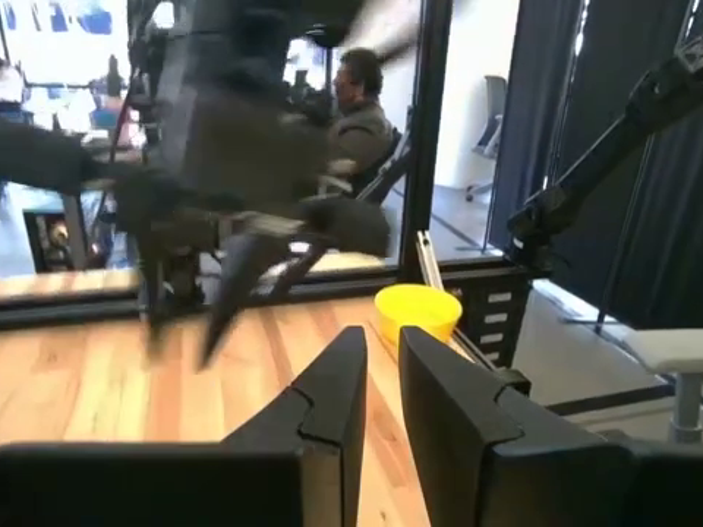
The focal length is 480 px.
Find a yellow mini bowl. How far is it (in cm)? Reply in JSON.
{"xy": [412, 305], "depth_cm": 70.6}
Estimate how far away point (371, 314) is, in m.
0.737
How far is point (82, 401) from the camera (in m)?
0.522
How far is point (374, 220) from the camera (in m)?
0.250
